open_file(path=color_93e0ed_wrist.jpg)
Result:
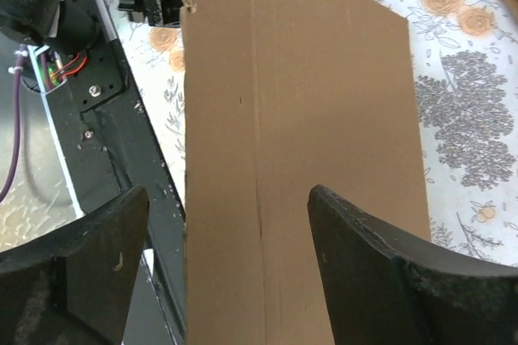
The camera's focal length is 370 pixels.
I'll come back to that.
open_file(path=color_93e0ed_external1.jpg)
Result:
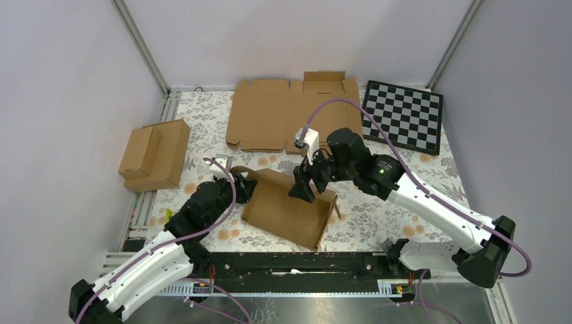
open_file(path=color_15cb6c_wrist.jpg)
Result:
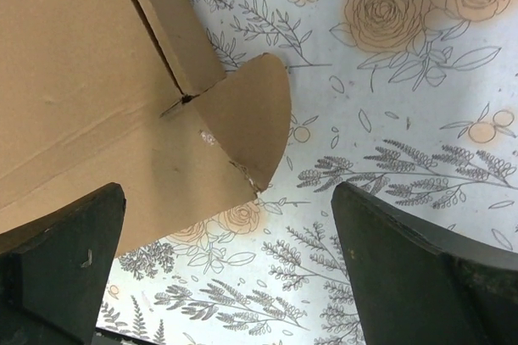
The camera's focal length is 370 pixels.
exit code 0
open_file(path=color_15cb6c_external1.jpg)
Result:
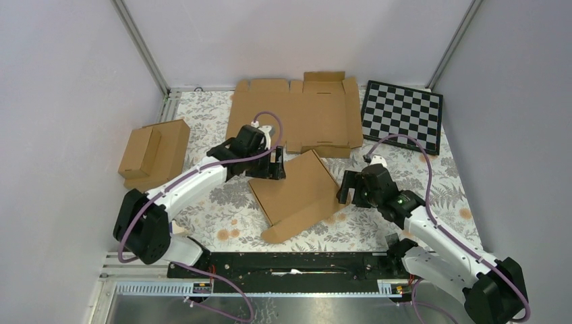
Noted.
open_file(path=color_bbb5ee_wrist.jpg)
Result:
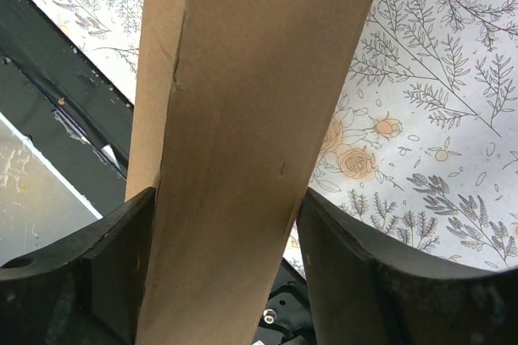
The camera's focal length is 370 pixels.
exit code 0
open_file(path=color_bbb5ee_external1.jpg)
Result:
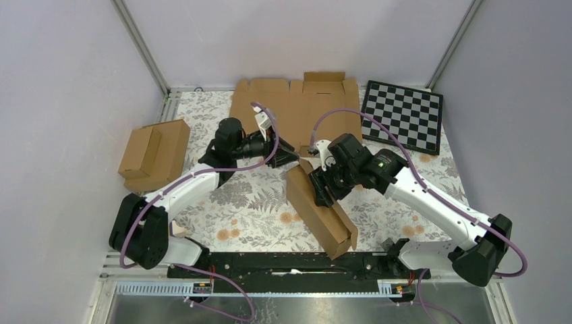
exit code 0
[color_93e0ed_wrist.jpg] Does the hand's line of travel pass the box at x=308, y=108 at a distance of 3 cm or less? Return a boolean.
False
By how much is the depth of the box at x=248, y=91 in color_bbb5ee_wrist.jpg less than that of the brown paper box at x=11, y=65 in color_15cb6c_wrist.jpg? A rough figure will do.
7 cm
